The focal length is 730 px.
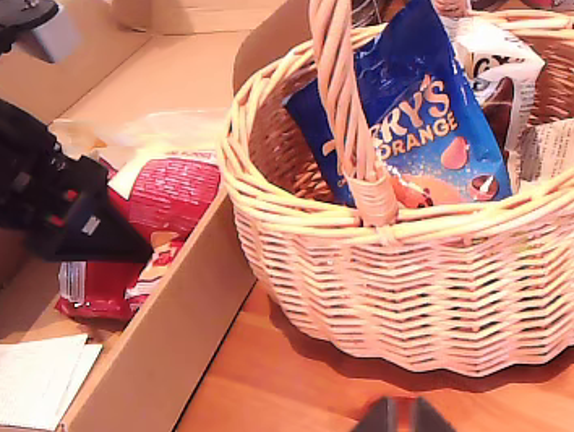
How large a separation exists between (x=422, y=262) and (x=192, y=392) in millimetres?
176

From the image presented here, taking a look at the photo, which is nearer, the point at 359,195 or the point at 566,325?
the point at 359,195

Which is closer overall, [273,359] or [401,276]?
[401,276]

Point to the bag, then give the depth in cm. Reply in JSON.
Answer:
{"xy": [146, 223], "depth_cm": 46.0}

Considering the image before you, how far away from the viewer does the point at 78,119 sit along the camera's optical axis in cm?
59.2

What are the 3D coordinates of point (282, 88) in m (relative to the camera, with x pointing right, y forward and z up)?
(-0.002, 0.418, 0.070)

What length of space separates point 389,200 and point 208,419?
18.3 centimetres

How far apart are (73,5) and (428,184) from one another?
1.343 feet

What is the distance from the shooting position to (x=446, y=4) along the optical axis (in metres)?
0.395

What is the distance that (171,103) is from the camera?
0.574 meters

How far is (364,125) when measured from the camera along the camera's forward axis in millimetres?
270

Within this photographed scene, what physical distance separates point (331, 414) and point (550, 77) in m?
0.219

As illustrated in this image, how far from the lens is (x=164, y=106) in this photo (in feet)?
1.883

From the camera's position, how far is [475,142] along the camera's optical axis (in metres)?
0.339

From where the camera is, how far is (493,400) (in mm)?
351

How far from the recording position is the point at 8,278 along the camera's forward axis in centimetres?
54.9

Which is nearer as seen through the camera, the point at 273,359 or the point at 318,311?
the point at 318,311

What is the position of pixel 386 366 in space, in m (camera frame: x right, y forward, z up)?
(0.053, 0.389, -0.081)
